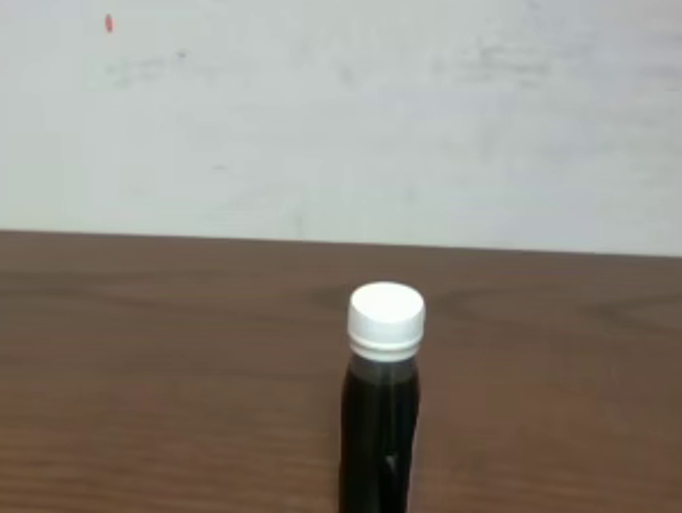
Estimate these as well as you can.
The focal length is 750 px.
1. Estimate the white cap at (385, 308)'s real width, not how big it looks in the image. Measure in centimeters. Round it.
3 cm, roughly.
